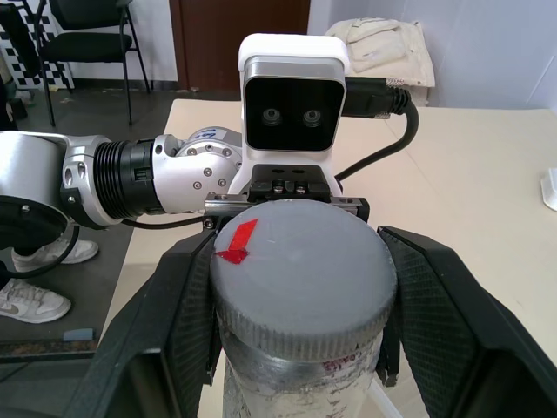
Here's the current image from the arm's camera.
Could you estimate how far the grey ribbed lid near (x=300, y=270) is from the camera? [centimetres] 8.4 cm, roughly.
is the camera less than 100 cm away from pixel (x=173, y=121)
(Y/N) Y
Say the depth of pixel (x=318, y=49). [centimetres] Approximately 14.2 cm.
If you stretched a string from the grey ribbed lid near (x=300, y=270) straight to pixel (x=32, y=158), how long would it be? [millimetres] I'd say 221 mm.
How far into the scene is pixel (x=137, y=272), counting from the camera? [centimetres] I'd estimate 35.4 cm.
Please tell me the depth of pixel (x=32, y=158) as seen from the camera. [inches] That's 8.8 in.
